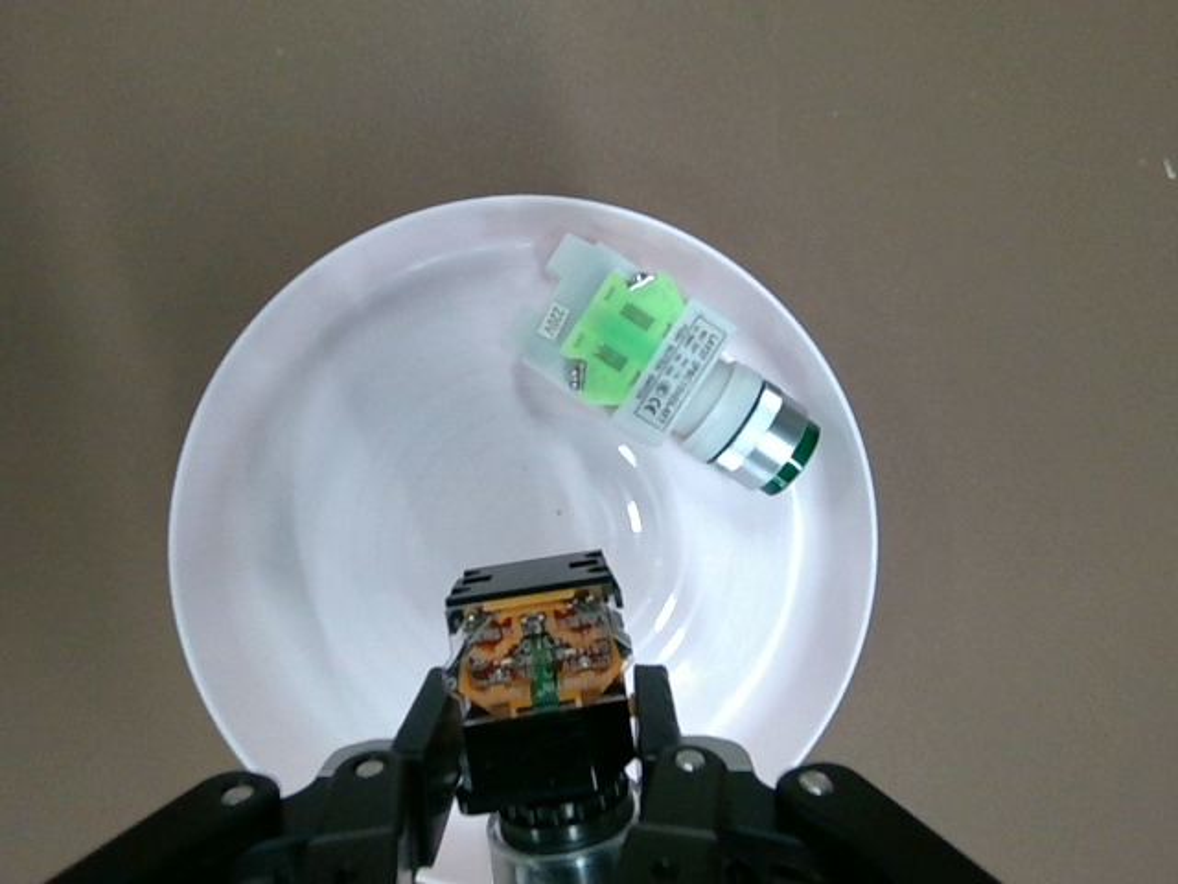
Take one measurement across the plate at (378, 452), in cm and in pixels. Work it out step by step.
Physical size: about 18.3 cm
Opposite edges: (174, 498), (871, 484)
Size in pixels = sqrt((871 - 174)^2 + (498 - 484)^2) = 697 px
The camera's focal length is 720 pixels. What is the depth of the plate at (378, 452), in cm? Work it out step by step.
Distance = focal length * physical size / size in pixels = 720 * 18.3 / 697 = 18.9 cm
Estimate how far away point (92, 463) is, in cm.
19.6
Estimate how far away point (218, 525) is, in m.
0.190
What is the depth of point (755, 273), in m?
0.206
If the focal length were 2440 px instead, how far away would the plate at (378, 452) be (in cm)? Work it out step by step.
Distance = focal length * physical size / size in pixels = 2440 * 18.3 / 697 = 64.1 cm
